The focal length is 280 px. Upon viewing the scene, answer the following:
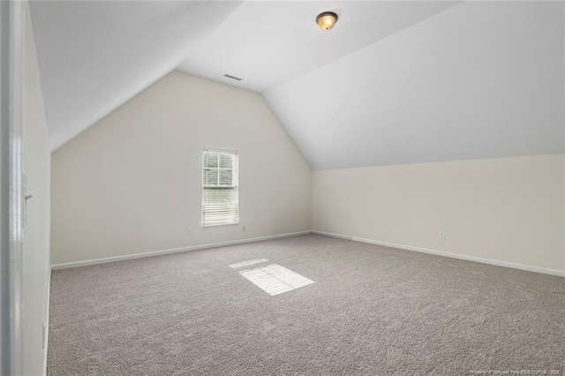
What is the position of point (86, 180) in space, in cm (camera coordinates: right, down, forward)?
(-274, -11, 396)

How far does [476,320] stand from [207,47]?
427cm

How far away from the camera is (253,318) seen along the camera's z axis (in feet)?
7.95

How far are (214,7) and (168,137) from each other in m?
2.90

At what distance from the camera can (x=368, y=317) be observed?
2.43 m

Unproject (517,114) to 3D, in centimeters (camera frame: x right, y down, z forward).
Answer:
(287, -90, 344)

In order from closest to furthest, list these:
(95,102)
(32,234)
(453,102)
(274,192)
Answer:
1. (32,234)
2. (95,102)
3. (453,102)
4. (274,192)

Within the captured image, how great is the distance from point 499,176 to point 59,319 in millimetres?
5381

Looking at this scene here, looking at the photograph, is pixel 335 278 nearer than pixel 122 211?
Yes

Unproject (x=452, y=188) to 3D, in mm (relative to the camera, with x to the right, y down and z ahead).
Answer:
(2695, 7, 4473)

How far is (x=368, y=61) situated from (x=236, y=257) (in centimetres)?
346

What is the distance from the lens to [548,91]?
3084mm

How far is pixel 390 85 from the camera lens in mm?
3986

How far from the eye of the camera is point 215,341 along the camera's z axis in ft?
6.79

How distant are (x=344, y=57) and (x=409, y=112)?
4.13 feet

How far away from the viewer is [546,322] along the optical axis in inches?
91.3

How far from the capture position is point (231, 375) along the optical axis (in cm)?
171

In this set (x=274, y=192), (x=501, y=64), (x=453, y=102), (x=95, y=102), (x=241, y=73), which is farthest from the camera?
(x=274, y=192)

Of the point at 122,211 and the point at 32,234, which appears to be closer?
the point at 32,234

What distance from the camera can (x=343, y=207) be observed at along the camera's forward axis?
6.05m

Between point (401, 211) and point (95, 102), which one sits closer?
point (95, 102)

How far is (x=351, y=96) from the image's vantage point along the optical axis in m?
4.52

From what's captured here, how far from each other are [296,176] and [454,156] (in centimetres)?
315
